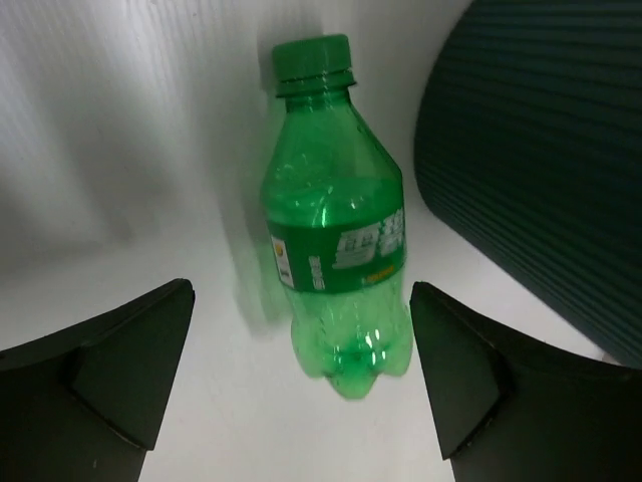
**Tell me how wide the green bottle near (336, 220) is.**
5.7 cm

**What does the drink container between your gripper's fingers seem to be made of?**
It seems to be made of clear, tinted plastic.

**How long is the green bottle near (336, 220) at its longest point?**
16.2 cm

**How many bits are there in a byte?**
Eight bits

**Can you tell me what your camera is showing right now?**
I see a green soda bottle lying on a pale surface between two dark gripper fingers, with a dark ridged object at the upper right.

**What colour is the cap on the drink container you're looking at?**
The cap is green.

